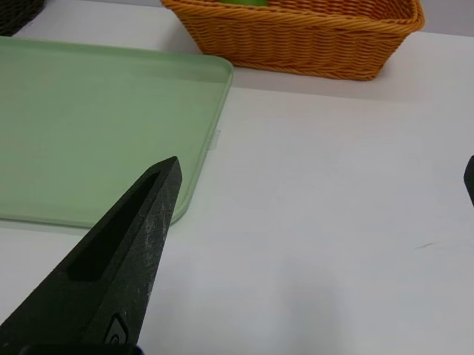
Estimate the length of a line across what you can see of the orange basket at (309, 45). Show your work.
Physical size ~ 26.5 cm
Edge pixels: (185, 28), (420, 28)
Size in pixels = 420 - 185 = 235 px
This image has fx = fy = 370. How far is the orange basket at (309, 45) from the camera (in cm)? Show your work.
Distance = focal length * physical size / size in pixels = 370 * 26.5 / 235 = 41.7 cm
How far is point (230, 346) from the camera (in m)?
0.24
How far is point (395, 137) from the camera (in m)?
0.40
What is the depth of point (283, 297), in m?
0.27
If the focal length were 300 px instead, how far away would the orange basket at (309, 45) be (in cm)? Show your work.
Distance = focal length * physical size / size in pixels = 300 * 26.5 / 235 = 33.8 cm
